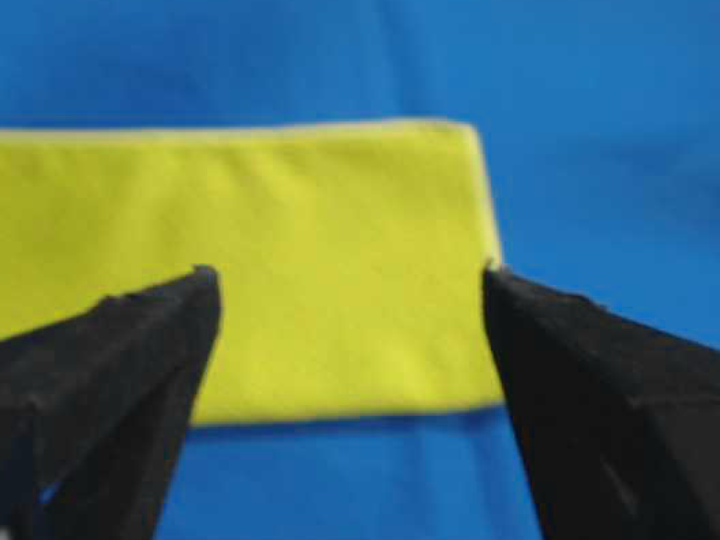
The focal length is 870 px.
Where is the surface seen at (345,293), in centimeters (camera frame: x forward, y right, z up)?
(34.6, -0.6, -1.0)

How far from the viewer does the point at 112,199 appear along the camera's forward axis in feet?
1.236

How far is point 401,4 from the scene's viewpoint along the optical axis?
44.9 cm

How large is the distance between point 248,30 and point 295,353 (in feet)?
0.619

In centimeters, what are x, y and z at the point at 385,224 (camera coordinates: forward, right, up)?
(36.4, 1.1, 1.9)

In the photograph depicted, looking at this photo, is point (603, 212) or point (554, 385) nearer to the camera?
point (554, 385)

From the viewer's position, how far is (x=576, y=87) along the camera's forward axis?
0.416 metres

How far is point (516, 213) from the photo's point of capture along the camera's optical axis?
37.6 cm

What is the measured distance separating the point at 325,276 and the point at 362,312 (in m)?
0.022

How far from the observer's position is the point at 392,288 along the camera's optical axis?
34.7cm

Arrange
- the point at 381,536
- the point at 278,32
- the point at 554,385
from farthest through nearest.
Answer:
the point at 278,32 → the point at 381,536 → the point at 554,385

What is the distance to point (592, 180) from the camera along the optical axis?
1.267ft

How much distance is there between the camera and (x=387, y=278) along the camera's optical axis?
34.9 cm

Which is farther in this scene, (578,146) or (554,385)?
(578,146)

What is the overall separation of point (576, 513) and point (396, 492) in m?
0.211

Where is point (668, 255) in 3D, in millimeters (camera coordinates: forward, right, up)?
(367, 130, 6)

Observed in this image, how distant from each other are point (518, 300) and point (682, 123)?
0.309m

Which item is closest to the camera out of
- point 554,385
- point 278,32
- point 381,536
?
point 554,385

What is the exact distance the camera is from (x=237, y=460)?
326 mm

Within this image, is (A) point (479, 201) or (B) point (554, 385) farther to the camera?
(A) point (479, 201)

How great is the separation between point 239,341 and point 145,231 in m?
0.070

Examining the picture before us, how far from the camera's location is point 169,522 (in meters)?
0.316

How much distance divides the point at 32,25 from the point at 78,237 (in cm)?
14.0
